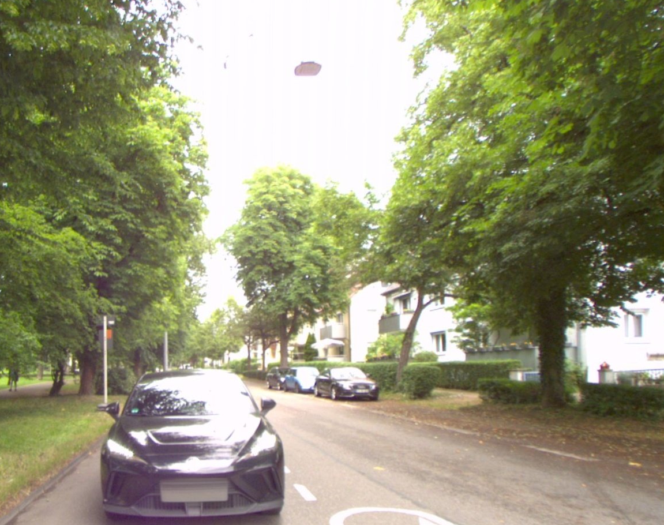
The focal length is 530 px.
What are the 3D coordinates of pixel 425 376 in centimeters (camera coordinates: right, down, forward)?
(339, 450, 2192)

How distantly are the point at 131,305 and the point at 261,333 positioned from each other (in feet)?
117

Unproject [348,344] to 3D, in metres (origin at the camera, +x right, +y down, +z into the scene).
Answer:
(1.10, 7.34, 49.35)

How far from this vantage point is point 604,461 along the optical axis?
9472mm

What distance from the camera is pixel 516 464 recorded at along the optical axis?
901 cm

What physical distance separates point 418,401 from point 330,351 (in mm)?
32035

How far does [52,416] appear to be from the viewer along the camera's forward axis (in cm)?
1321

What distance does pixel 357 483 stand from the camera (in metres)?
7.20

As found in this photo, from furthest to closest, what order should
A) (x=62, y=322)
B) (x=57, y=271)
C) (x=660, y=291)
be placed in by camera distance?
1. (x=660, y=291)
2. (x=62, y=322)
3. (x=57, y=271)

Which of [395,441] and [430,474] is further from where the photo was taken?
[395,441]

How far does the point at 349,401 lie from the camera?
22.1 meters

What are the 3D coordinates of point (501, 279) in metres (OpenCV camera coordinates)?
(3.18, 0.46, 12.23)

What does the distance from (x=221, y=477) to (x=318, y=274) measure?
32.6 meters

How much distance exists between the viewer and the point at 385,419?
15346 millimetres

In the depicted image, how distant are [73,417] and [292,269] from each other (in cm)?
2605

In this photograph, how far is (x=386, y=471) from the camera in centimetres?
808

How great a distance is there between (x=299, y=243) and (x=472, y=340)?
528 inches

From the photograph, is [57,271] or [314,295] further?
[314,295]

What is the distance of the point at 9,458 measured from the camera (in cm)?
687

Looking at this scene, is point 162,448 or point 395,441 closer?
point 162,448

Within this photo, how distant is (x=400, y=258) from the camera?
14.7 meters

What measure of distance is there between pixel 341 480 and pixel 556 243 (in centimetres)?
774

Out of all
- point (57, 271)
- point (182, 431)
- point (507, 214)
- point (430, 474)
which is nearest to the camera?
point (182, 431)
